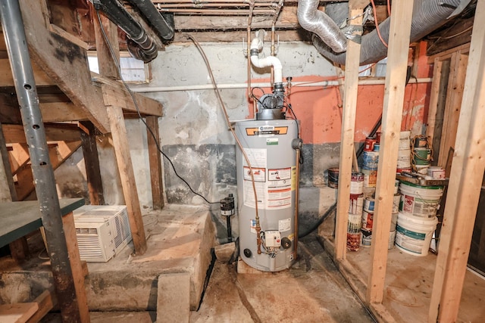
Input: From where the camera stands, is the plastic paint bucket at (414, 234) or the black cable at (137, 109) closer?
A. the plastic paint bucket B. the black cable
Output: B.
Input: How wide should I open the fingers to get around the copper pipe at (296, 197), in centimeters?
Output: 2.4 centimeters.
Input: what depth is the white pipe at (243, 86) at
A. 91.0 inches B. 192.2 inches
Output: A.
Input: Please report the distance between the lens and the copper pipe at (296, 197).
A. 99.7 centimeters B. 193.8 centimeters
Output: B.
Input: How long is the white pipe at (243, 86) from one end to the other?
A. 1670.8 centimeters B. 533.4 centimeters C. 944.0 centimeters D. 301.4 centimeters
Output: D.
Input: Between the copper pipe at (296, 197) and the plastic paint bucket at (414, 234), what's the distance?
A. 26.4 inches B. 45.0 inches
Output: B.
